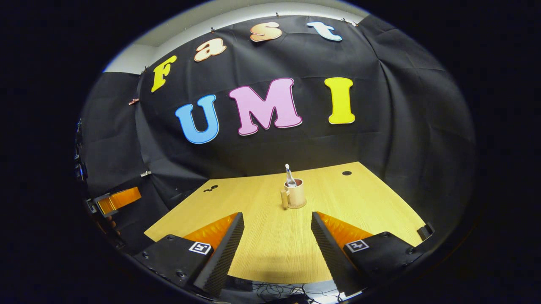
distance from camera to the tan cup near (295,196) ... 0.50 m.
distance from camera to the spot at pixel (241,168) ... 0.87 m.
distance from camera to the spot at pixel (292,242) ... 0.32 m.
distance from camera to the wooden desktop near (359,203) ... 0.41 m.
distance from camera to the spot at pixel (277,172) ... 0.86 m.
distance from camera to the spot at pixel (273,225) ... 0.41 m.
